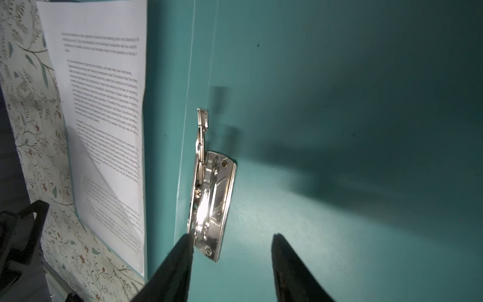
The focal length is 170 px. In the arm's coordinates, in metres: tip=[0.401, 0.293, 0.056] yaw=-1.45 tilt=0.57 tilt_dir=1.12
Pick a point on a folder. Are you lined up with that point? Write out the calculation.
Folder: at (339, 78)
Going straight down, the gripper lands at: (256, 208)
Offset right in the picture ≈ 0.047 m
Offset up in the picture ≈ 0.084 m
Picture right, in the arm's axes = (cos(yaw), sin(yaw)) = (cos(-1.45), sin(-1.45)) = (0.121, -0.993)
Picture up, in the arm's axes = (-sin(yaw), cos(yaw)) = (0.993, 0.121)
Move = offset right × picture right + offset up × picture up = 0.047 × (0.121, -0.993) + 0.084 × (0.993, 0.121) = (0.089, -0.037) m
New position = tip + move = (0.401, 0.293) + (0.089, -0.037) = (0.490, 0.256) m
Distance to move = √(0.089² + (-0.037)²) = 0.096 m
Lined up (within 0.02 m)? 0.096 ≥ 0.02, so no
